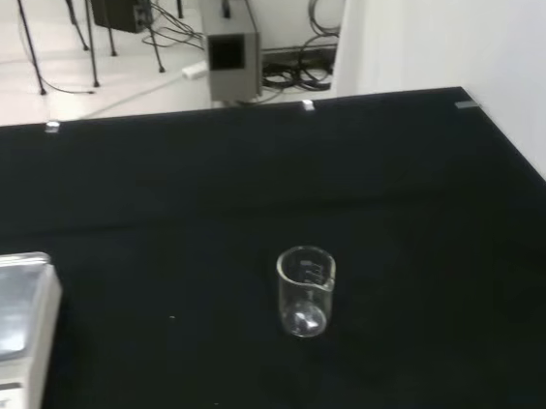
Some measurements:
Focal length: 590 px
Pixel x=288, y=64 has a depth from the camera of 280 centimetres.
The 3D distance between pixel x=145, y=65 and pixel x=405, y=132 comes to 202 centimetres.
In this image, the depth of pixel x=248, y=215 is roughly 92 centimetres.
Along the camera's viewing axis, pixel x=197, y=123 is 113 centimetres out.
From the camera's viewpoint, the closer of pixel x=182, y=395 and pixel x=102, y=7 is pixel x=182, y=395.
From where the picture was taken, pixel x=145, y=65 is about 285 centimetres away.
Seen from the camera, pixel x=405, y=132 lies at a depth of 111 centimetres.
